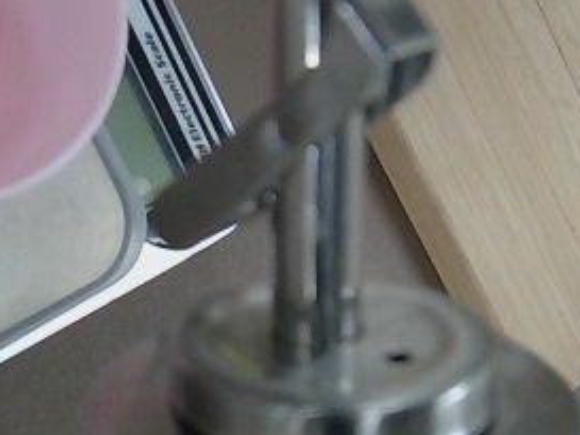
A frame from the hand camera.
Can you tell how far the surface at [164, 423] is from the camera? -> 175mm
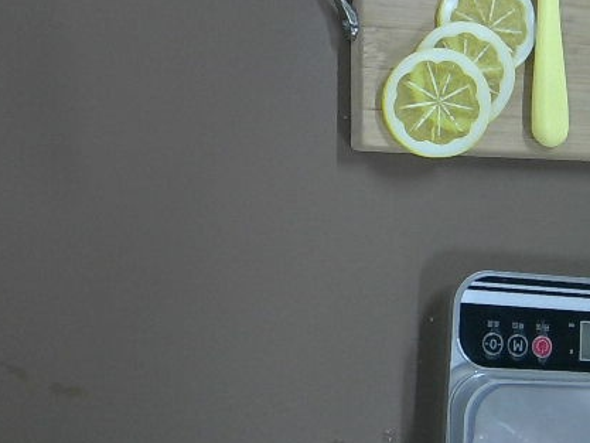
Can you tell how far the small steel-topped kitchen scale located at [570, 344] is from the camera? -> 368mm
